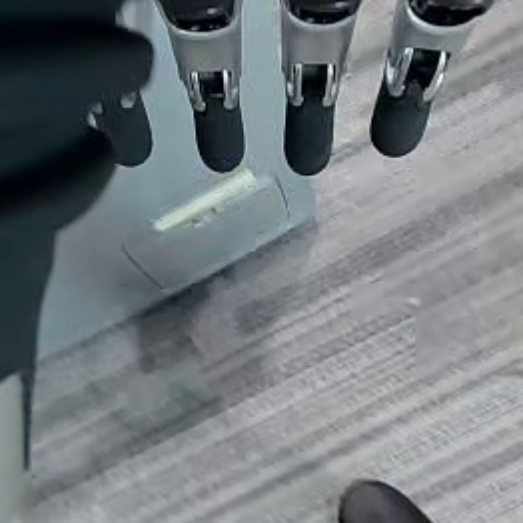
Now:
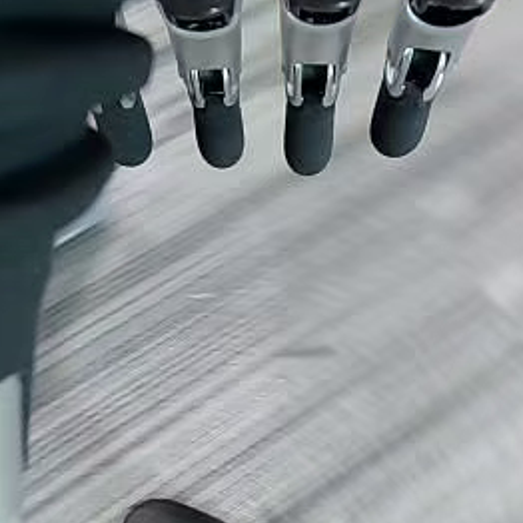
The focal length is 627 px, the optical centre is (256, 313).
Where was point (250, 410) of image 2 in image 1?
[466, 430]
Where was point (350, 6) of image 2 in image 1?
on the gripper
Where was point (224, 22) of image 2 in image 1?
on the gripper
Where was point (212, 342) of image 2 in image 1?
[425, 351]
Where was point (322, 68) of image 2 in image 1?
on the gripper
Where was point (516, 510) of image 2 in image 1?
out of view
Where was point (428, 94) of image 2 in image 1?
on the gripper
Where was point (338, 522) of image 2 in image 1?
out of view
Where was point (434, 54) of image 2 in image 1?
on the gripper
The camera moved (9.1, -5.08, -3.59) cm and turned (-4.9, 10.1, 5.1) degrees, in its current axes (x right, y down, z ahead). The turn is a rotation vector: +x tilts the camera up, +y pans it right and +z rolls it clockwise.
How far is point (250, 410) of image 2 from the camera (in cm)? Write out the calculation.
Same point in image 1: (466, 430)
Lens distortion: small
Corrected for the turn = (466, 430) rotated by (4.9, -10.1, -5.1) degrees = (354, 358)
Parallax in x = 354 − 250 = 104 px
Pixels from centre = 354 − 256 = 98 px
Depth = (focal length × move right − pixels from centre × move ahead) / parallax = (627 × 9.1 − 98 × (-3.59)) / 104 = (5705.7 − (-351.82)) / 104 = 6057.52 / 104 = 58.2 cm
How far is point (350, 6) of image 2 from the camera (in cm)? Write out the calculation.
Same point in image 1: it moves with the camera, so can't triangulate
Depth by eye ≈ 13.4 cm
